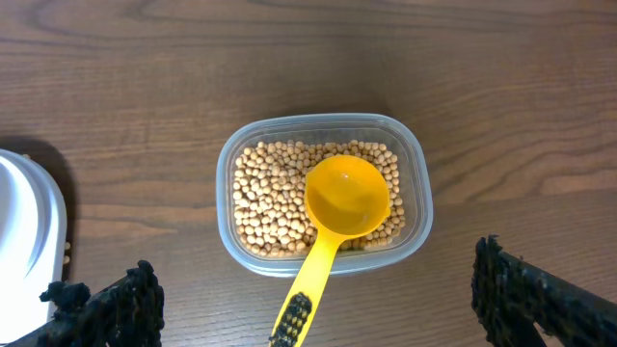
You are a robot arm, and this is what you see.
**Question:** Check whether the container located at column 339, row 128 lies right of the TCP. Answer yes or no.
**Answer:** yes

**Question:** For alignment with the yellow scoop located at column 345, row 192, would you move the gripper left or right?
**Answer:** right

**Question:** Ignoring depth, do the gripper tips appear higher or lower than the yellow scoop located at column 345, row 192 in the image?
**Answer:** lower

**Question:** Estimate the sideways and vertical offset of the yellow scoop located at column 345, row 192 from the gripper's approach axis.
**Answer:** 31 mm right, 47 mm down

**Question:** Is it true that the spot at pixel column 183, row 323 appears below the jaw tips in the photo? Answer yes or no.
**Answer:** yes

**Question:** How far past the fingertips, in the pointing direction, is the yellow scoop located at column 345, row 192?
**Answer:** 148 mm

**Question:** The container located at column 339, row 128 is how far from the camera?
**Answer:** 257 mm

